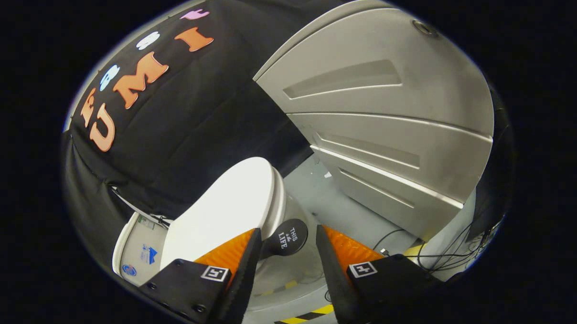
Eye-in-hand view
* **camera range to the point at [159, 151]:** 78.8 cm.
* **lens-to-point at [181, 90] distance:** 65.2 cm.
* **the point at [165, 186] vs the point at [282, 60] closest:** The point at [282, 60].
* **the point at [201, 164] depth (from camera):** 100.2 cm.
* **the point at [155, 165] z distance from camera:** 82.6 cm.
